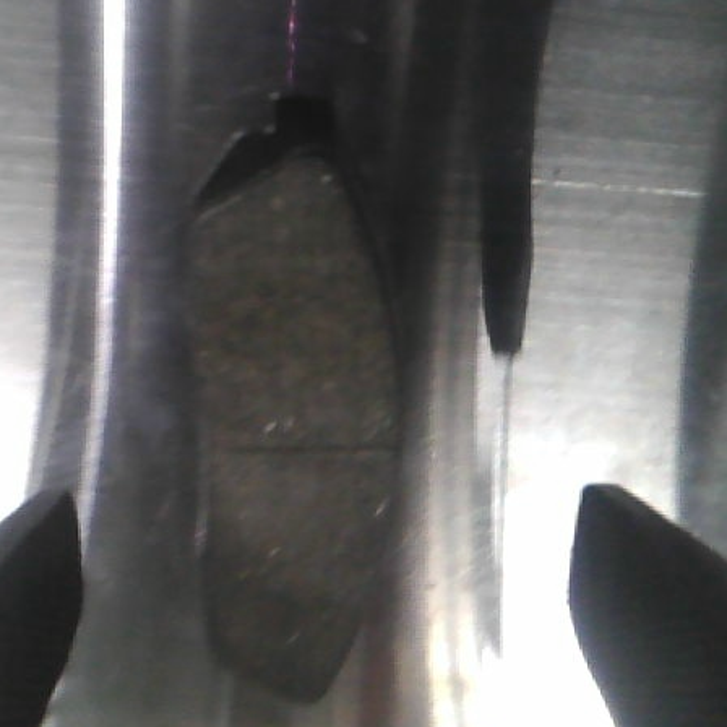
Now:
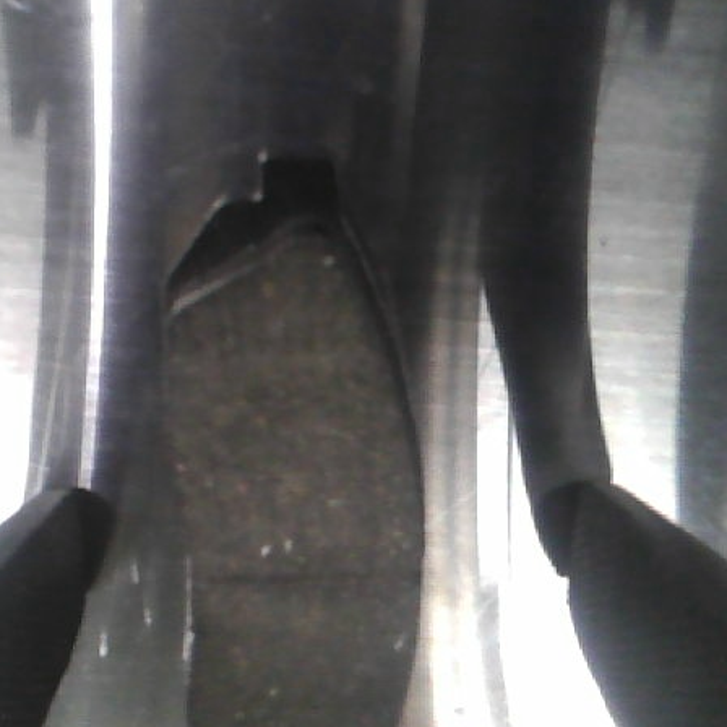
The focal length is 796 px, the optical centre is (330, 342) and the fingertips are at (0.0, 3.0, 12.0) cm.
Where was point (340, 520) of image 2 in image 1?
[332, 402]
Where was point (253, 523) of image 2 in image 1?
[261, 403]
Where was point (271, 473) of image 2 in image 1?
[277, 359]
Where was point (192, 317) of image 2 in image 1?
[214, 226]
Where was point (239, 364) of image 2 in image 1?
[252, 266]
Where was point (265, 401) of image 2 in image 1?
[272, 298]
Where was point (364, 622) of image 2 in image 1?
[350, 490]
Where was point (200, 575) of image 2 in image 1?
[215, 448]
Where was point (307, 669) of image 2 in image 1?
[302, 532]
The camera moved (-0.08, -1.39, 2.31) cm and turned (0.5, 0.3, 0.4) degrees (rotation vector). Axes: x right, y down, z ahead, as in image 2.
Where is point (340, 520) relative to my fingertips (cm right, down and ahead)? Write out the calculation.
Match in image 1: (332, 402)
Lens distortion: small
With the camera's turn undone = (332, 402) rotated by (-0.5, -0.3, -0.4) degrees = (328, 409)
Disparity in y = 409 - 520 = -111 px
Pixels from centre = 409 - 342 = 67 px
Depth = (focal length * move down - pixels from centre * move ahead) / disparity = (796 * (-1.39) - 67 * 2.31) / (-111) = (-1106.44 - 154.77) / (-111) = -1261.21 / (-111) = 11.4 cm
Right of the camera = (x - centre x) * depth / focal length = (340 - 330) * 11.4 / 796 = 0.1 cm
Down from the camera = (y - centre y) * depth / focal length = (520 - 342) * 11.4 / 796 = 2.5 cm
From the fingertips = (right, down, depth) - fingertips = (0.1, 2.5, 11.4) - (0.0, 3.0, 12.0) = (0.1, -0.5, -0.6) cm
Between the fingers? yes
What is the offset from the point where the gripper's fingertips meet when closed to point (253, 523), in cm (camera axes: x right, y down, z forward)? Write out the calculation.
Match in image 1: (261, 403)
Lens distortion: small
With the camera's turn undone = (261, 403) rotated by (-0.5, -0.3, -0.4) degrees = (257, 411)
Disparity in y = 411 - 523 = -112 px
Pixels from centre = 411 - 342 = 69 px
Depth = (focal length * move down - pixels from centre * move ahead) / disparity = (796 * (-1.39) - 69 * 2.31) / (-112) = (-1106.44 - 159.39) / (-112) = -1265.83 / (-112) = 11.3 cm
Right of the camera = (x - centre x) * depth / focal length = (253 - 330) * 11.3 / 796 = -1.1 cm
Down from the camera = (y - centre y) * depth / focal length = (523 - 342) * 11.3 / 796 = 2.6 cm
From the fingertips = (right, down, depth) - fingertips = (-1.1, 2.6, 11.3) - (0.0, 3.0, 12.0) = (-1.1, -0.4, -0.7) cm
Between the fingers? yes
